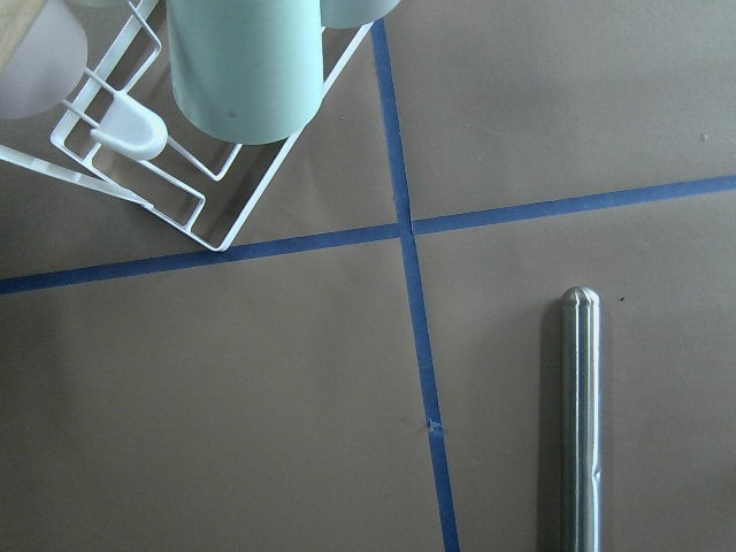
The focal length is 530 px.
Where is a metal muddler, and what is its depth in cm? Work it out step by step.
Pixel: (581, 301)
Opposite edges: (564, 419), (599, 419)
Apparent size = 599 - 564 = 35 px
Physical size ≈ 2.2 cm
Depth = focal length * physical size / apparent size = 530 * 2.2 / 35 = 33.3 cm
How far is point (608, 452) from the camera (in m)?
0.358
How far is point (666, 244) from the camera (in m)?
0.356
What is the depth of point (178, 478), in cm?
35.6
